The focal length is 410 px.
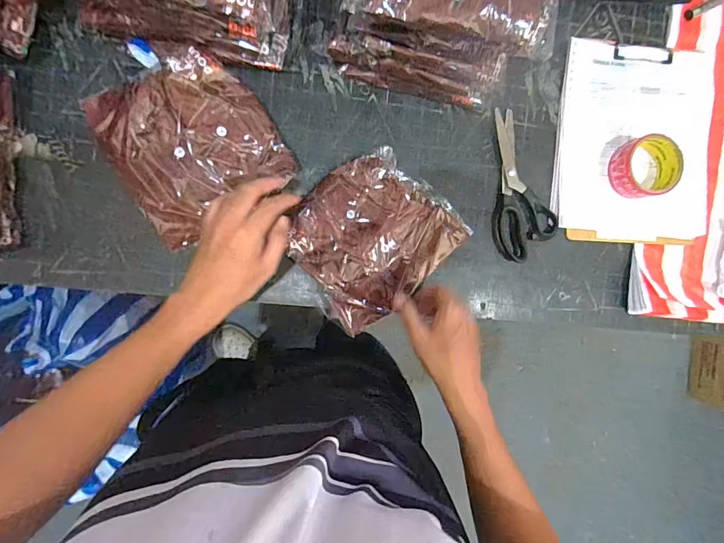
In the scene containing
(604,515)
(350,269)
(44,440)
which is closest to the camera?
(44,440)

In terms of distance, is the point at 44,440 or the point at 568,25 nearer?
the point at 44,440

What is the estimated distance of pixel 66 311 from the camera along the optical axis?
815 millimetres

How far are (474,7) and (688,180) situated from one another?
1.478 ft

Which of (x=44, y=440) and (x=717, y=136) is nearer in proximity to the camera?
(x=44, y=440)

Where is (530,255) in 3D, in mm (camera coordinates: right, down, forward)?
(254, -23, 591)

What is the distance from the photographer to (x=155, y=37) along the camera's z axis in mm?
542

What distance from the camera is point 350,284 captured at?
0.550 meters

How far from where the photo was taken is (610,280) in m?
0.610

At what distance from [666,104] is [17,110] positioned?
2.918 feet

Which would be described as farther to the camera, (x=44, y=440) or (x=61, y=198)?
(x=61, y=198)

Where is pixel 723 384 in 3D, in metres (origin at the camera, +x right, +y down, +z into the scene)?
(1.301, 0.406, 1.339)

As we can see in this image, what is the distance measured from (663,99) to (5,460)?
2.833 feet

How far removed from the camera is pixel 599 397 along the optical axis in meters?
1.513

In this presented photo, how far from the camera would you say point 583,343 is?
145.7 cm

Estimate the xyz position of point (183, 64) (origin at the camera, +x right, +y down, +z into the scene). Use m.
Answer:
(-0.213, -0.252, 0.531)

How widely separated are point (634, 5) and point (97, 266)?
33.82 inches

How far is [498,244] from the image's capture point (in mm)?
595

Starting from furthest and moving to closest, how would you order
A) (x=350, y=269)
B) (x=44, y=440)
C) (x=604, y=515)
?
(x=604, y=515) → (x=350, y=269) → (x=44, y=440)

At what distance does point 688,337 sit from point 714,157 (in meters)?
1.131

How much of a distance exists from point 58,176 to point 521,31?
0.586m

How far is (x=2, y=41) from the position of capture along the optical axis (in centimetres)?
50.4

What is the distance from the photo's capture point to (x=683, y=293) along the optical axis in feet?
1.910
